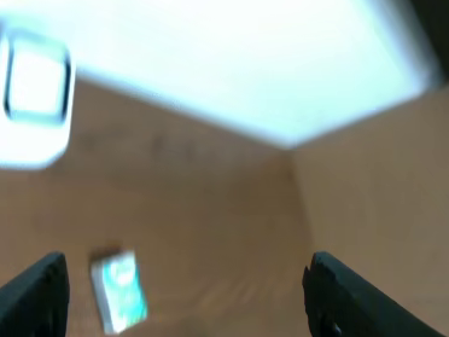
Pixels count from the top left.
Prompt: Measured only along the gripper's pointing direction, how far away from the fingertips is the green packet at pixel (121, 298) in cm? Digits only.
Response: 25.0

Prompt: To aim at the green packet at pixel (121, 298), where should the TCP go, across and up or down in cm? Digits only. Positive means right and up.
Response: (-7.2, -29.4)

